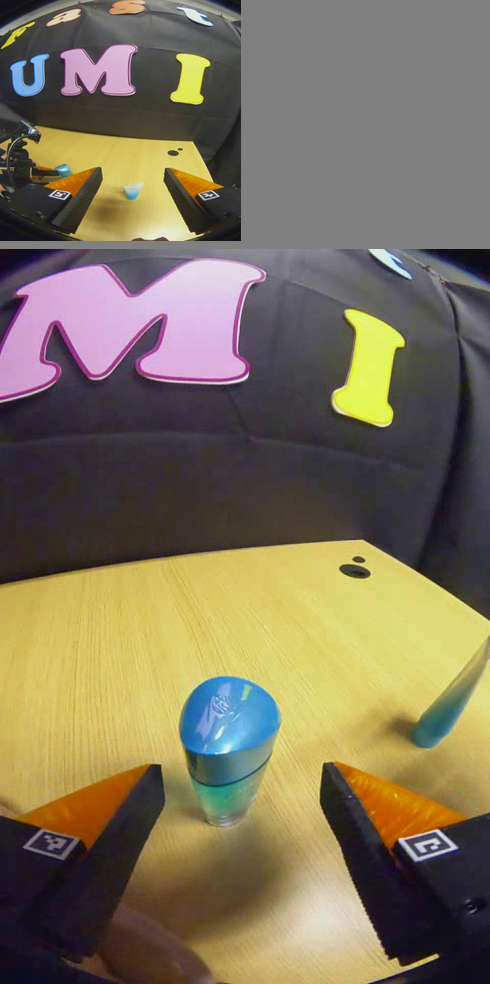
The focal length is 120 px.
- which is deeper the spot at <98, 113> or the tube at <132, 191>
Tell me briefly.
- The spot at <98, 113> is farther.
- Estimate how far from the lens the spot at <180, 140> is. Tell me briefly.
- The camera is 610 millimeters from the spot at <180, 140>.
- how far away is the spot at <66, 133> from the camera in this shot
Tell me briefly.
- About 695 millimeters.
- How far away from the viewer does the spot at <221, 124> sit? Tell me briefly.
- 499 millimeters.
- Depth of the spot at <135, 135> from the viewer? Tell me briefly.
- Estimated at 645 millimeters.
